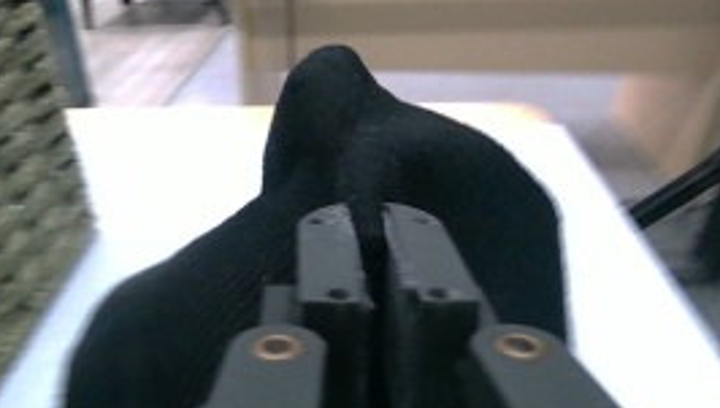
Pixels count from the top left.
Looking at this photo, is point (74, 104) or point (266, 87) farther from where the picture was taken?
Point (74, 104)
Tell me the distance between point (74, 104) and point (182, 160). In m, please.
1.87 metres
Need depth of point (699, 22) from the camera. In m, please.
1.42 metres
